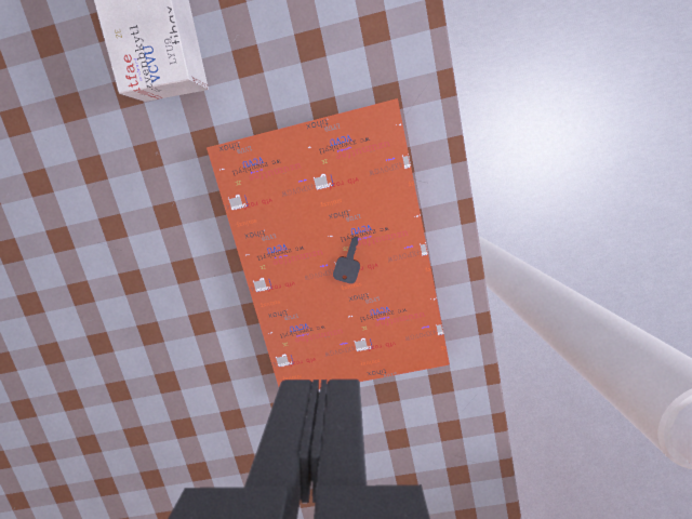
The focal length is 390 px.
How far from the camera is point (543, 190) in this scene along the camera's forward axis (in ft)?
3.536

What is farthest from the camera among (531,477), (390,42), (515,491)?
(531,477)

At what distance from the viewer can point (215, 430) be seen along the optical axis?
15.66 inches

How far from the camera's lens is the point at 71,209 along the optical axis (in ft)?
1.157

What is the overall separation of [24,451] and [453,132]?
53.3 centimetres

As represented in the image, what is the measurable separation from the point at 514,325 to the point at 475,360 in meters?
0.891

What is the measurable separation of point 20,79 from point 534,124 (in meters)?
1.071

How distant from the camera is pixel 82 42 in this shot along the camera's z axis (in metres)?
0.321

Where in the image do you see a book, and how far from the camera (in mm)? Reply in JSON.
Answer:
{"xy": [314, 224], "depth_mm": 330}

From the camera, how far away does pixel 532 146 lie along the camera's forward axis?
1053 millimetres

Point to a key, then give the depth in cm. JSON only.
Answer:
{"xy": [347, 265], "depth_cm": 33.3}

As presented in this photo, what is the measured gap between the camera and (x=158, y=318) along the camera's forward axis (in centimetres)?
37.3

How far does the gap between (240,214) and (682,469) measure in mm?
1642

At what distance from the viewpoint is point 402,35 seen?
0.309 m

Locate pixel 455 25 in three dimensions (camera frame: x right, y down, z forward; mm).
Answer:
(278, -594, 996)

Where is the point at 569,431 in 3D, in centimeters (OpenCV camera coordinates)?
(70.4, 54.4, 123.8)

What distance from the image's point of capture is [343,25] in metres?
0.310

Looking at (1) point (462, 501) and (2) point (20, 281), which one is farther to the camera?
(1) point (462, 501)

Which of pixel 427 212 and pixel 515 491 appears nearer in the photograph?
pixel 427 212
